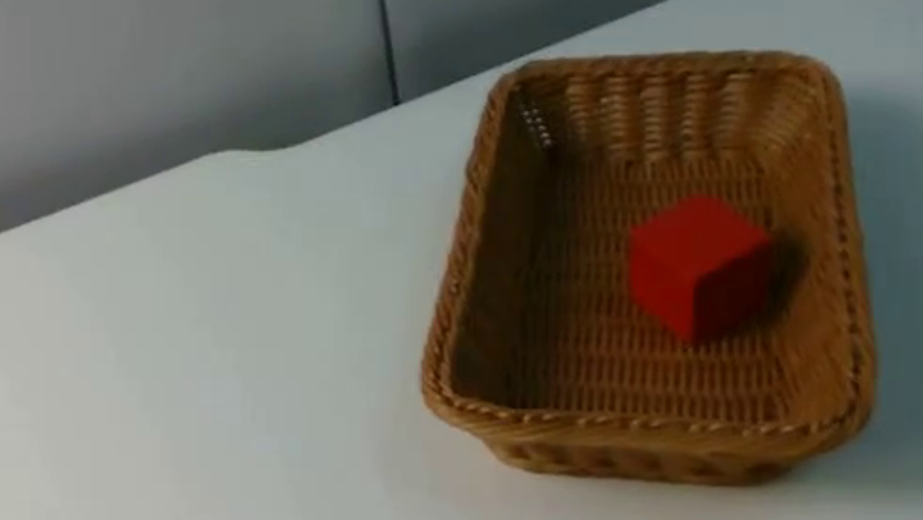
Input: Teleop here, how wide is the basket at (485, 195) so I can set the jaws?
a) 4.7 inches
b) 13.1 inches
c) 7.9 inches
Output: c)
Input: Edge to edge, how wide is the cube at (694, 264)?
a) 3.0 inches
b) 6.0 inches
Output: a)
